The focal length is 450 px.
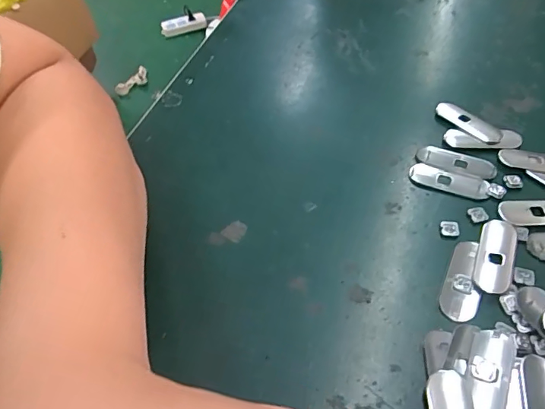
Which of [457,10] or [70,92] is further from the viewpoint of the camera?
[457,10]

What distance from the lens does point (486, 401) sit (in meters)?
0.193

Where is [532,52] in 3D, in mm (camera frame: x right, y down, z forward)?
(220, -129, 367)

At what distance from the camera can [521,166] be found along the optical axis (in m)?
0.279

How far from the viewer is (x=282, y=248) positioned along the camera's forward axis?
258mm

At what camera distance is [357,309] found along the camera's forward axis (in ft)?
0.756

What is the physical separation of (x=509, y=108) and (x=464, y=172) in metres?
0.080

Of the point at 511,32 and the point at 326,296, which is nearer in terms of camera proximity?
the point at 326,296

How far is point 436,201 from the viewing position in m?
0.270

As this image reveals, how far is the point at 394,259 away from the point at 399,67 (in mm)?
184

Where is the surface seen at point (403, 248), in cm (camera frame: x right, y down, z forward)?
(7.5, 2.5, 25.3)

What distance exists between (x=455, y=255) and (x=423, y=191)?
0.048 metres

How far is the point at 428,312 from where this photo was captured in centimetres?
22.7

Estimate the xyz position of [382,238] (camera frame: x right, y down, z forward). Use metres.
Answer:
(0.064, 0.020, 0.257)

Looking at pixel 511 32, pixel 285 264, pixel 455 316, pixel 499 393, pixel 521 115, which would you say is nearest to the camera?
pixel 499 393

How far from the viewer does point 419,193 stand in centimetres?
27.6

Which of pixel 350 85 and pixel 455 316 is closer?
pixel 455 316

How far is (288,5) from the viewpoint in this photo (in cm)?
43.3

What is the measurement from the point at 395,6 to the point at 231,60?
173mm

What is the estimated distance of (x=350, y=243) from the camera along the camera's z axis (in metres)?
0.257

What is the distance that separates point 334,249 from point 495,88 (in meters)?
0.197

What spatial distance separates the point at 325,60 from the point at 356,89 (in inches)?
1.76

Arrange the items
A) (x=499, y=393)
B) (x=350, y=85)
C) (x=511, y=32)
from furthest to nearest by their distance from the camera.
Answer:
(x=511, y=32) → (x=350, y=85) → (x=499, y=393)
